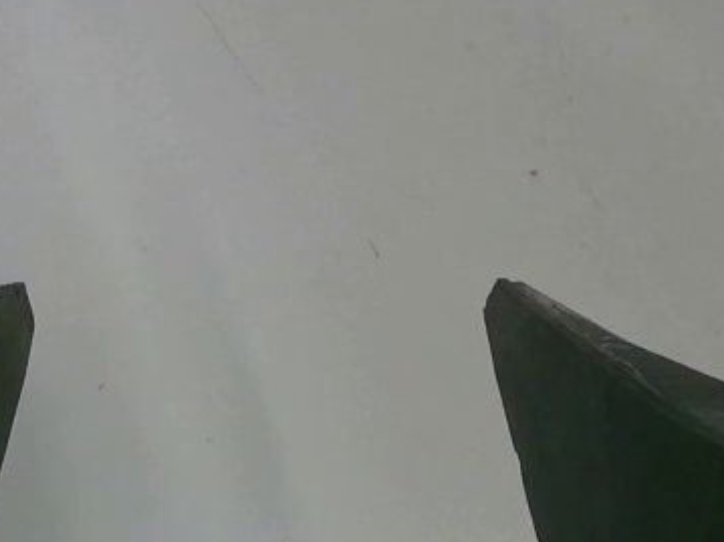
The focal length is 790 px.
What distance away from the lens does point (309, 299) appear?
40.1 cm

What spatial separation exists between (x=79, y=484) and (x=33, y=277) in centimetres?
10.1

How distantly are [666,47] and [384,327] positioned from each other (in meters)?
0.267

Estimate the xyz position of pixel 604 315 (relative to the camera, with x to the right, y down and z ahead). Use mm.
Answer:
(126, 22, 436)

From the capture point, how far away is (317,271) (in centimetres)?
40.6

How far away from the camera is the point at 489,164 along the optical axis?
0.451 metres

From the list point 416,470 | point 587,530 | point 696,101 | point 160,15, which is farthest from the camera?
point 696,101

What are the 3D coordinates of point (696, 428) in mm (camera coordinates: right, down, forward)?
(33, 16, 85)

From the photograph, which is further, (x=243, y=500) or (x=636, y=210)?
(x=636, y=210)

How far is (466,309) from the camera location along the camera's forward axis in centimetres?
41.9

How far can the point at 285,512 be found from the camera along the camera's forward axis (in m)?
0.366

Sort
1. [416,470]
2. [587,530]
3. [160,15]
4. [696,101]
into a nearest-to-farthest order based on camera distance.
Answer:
1. [587,530]
2. [416,470]
3. [160,15]
4. [696,101]

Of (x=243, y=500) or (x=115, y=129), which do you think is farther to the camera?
(x=115, y=129)

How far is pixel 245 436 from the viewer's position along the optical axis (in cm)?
37.2

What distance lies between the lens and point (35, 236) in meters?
0.377

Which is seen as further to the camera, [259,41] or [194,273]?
[259,41]

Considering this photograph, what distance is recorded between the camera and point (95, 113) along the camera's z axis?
40.6 cm

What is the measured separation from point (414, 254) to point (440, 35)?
14.4 cm

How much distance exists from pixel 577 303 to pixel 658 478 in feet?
1.158

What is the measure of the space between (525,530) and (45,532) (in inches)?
8.64

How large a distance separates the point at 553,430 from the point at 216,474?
0.270 m

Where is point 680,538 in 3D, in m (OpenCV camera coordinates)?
(0.032, 0.027, 0.087)

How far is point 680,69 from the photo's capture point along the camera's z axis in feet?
1.656
